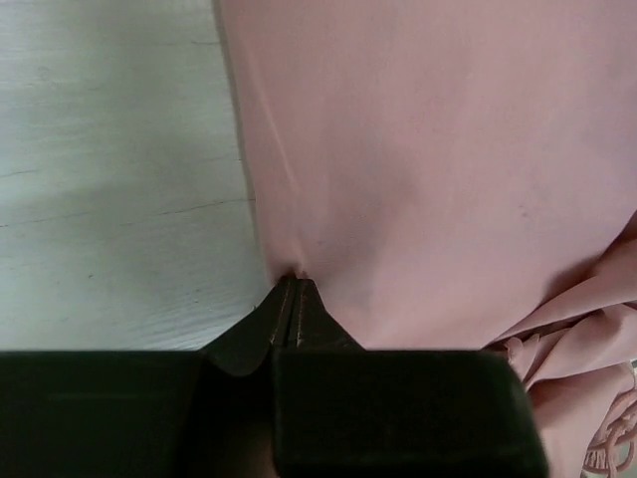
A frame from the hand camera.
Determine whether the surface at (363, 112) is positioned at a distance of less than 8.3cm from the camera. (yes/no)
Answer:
no
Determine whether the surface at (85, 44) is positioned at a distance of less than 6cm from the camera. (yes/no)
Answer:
no
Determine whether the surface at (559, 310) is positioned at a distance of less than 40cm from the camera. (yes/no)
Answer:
yes
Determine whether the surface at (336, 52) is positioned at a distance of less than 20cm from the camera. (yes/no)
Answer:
yes
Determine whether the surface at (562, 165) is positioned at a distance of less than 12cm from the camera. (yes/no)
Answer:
no
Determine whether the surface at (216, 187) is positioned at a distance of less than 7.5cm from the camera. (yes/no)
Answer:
no
